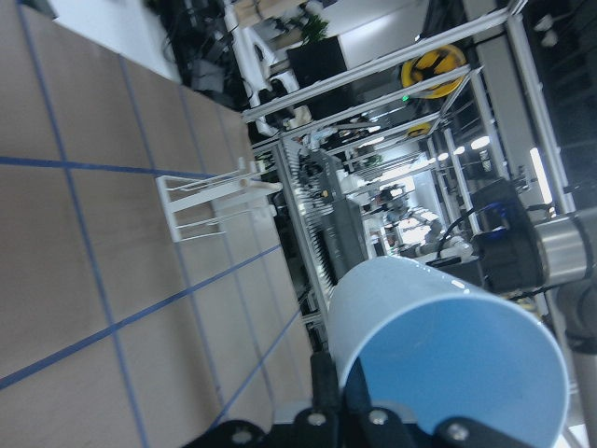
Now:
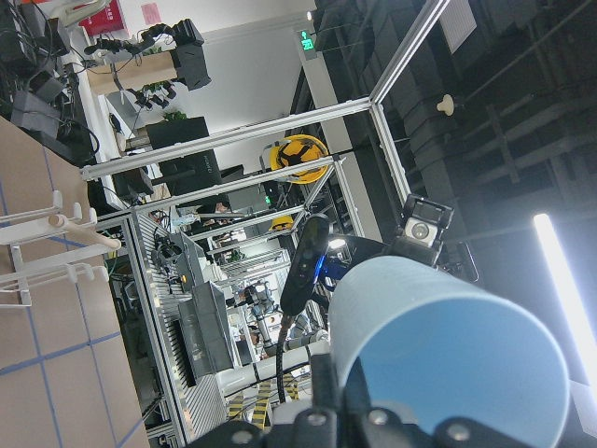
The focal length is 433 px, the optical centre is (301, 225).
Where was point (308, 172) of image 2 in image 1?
[441, 85]
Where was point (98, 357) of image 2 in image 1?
[267, 264]
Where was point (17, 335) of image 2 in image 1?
[219, 253]
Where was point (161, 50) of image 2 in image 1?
out of view
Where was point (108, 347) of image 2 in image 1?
[273, 257]
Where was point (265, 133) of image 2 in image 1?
[396, 67]
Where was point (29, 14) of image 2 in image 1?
out of view
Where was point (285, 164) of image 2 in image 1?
[418, 79]
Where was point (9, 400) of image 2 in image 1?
[221, 296]
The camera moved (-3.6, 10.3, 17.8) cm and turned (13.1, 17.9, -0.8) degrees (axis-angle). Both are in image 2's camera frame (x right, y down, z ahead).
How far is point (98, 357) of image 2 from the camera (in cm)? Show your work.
Match in image 1: (267, 264)
Lens distortion: small
Without the rotation = (267, 264) rotated by (-13.1, -17.9, 0.8) degrees = (115, 375)
Disparity in y = 375 - 357 = 18 px
Pixels from centre = 375 - 225 = 150 px
Depth = (focal length · move down - pixels from centre · move ahead) / disparity = (433 · 10.3 - 150 · 17.8) / 18 = (4459.9 - 2670) / 18 = 1789.9 / 18 = 99.4 cm
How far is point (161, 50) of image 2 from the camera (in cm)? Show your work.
Match in image 1: out of view, so can't triangulate
Depth ≈ 204.8 cm
